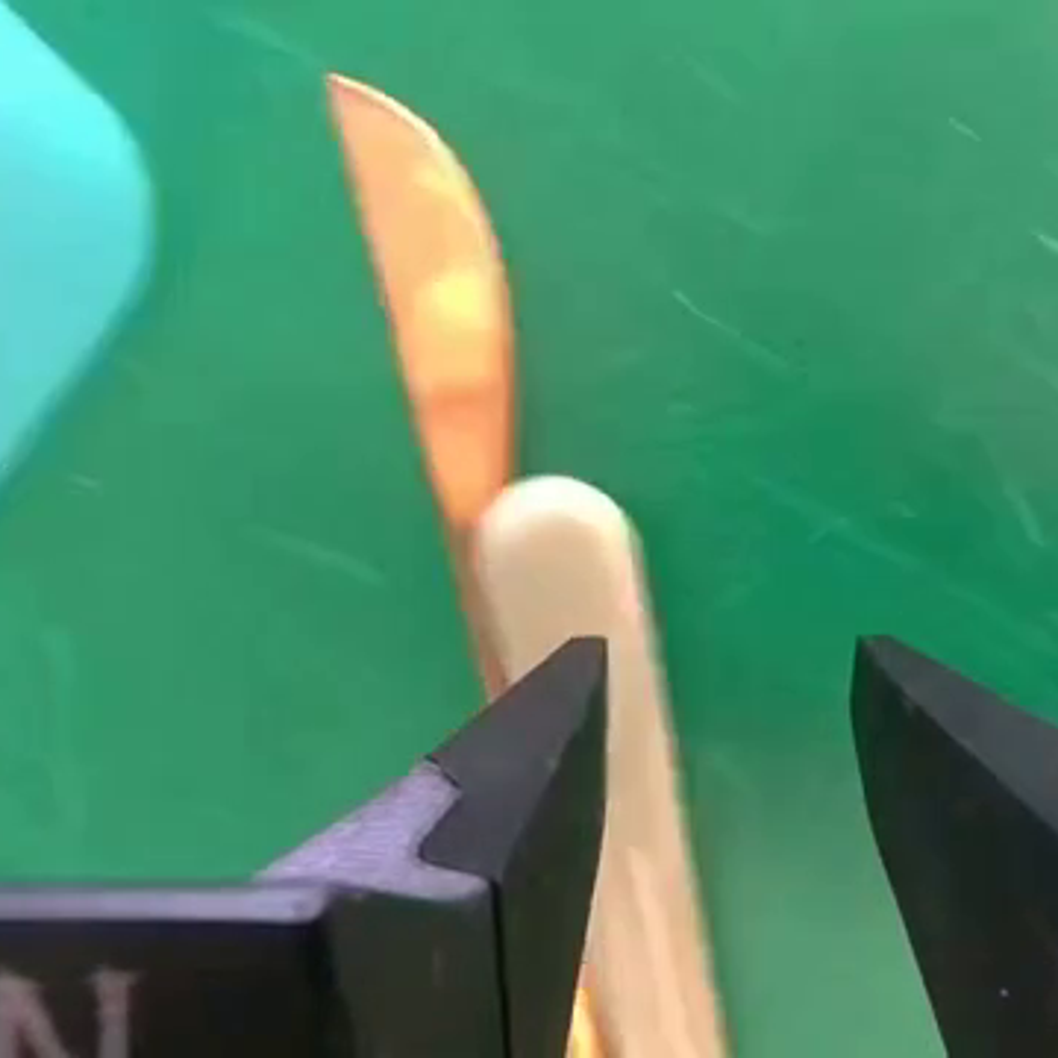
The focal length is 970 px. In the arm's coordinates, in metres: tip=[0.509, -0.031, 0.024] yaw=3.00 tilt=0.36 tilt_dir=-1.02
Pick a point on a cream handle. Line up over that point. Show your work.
Cream handle: at (498, 559)
Spot straight below the gripper: (771, 666)
Error right in the picture ≈ -0.034 m
Error up in the picture ≈ 0.013 m
Picture right, in the arm's axes = (cos(yaw), sin(yaw)) = (cos(3.00), sin(3.00)) = (-0.990, 0.141)
Picture up, in the arm's axes = (-sin(yaw), cos(yaw)) = (-0.141, -0.990)
Move = error right · picture right + error up · picture up = -0.034 · (-0.990, 0.141) + 0.013 · (-0.141, -0.990) = (0.032, -0.018) m
Goal = tip + move = (0.509, -0.031) + (0.032, -0.018) = (0.541, -0.049) m
Distance to move = √(0.032² + (-0.018)²) = 0.037 m
Lined up to begin with (within 0.02 m)? 0.037 ≥ 0.02, so no
